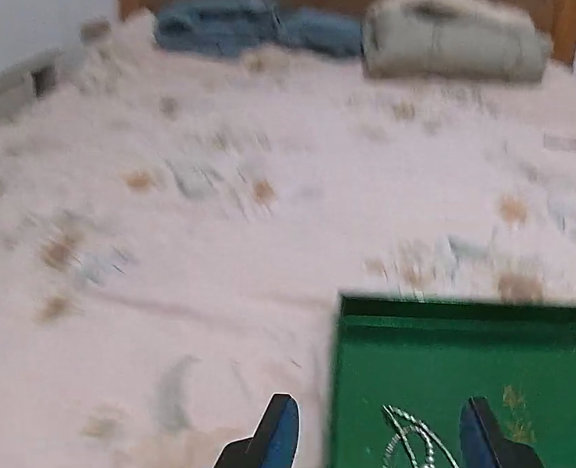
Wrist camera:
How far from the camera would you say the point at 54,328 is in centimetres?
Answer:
Maybe 39.7 cm.
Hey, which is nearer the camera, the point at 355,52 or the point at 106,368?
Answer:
Looks like the point at 106,368.
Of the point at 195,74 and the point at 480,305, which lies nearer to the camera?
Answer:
The point at 480,305, I think.
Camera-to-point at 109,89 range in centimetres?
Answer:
That's 118.6 cm.
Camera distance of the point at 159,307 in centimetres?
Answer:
41.4 cm from the camera.
